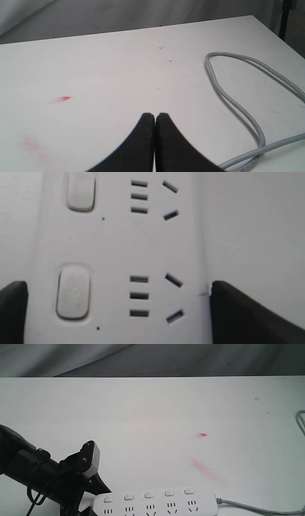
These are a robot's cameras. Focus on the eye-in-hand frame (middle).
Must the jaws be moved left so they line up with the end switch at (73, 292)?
yep

